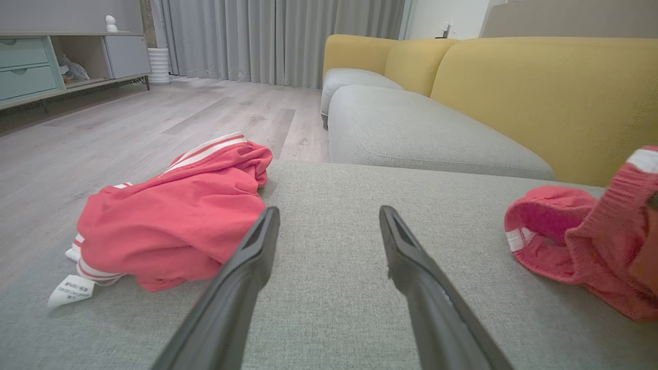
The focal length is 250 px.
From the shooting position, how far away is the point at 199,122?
1.759m

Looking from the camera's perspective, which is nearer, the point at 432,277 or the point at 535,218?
the point at 432,277

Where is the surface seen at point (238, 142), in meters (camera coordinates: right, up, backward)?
(-0.110, 0.065, -0.304)

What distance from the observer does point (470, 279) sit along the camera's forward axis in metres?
0.222

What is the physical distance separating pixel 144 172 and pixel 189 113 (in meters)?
1.026

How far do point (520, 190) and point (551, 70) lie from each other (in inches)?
25.48

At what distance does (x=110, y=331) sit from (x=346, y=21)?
12.590ft

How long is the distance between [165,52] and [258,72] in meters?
1.128

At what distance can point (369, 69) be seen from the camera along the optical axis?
269.4 centimetres

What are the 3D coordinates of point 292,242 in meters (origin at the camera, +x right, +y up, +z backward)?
(-0.036, -0.046, -0.244)

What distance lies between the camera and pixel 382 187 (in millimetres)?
361

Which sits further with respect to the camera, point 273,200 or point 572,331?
point 273,200

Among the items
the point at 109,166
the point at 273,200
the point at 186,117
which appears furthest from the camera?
the point at 186,117

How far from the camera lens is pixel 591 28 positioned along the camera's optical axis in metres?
0.895

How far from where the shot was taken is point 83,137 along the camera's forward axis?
4.431ft

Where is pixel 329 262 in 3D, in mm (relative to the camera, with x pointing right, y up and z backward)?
(1, -61, -227)

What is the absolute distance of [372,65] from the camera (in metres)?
2.664

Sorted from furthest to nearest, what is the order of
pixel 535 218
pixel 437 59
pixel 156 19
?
pixel 156 19 > pixel 437 59 > pixel 535 218

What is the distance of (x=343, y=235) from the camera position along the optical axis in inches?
10.18

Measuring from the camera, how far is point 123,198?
0.222 meters

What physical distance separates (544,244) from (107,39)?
284.0 cm

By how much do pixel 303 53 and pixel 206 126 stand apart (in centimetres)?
224.6

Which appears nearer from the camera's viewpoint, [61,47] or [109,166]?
[109,166]
